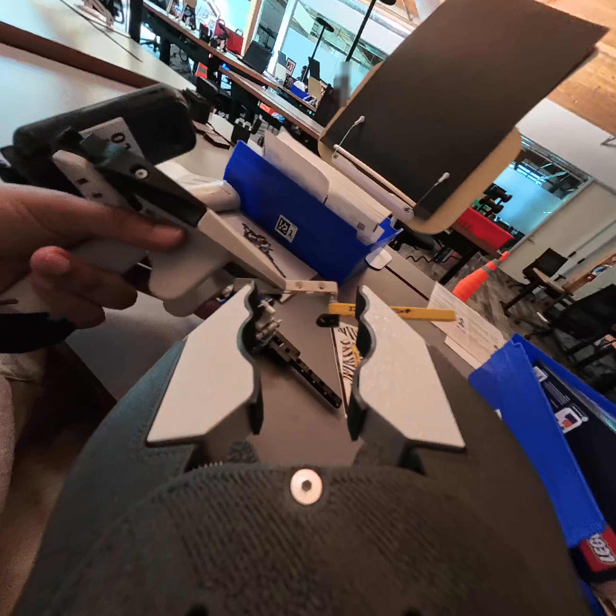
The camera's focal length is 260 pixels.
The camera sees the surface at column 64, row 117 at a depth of 166 mm.
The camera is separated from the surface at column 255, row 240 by 419 mm.
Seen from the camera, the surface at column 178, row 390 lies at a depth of 73 mm.
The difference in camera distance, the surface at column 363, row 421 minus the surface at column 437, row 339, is -415 mm.
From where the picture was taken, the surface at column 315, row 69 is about 3838 mm away.
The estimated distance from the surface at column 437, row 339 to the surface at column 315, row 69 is 4924 mm.
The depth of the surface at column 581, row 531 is 181 mm.
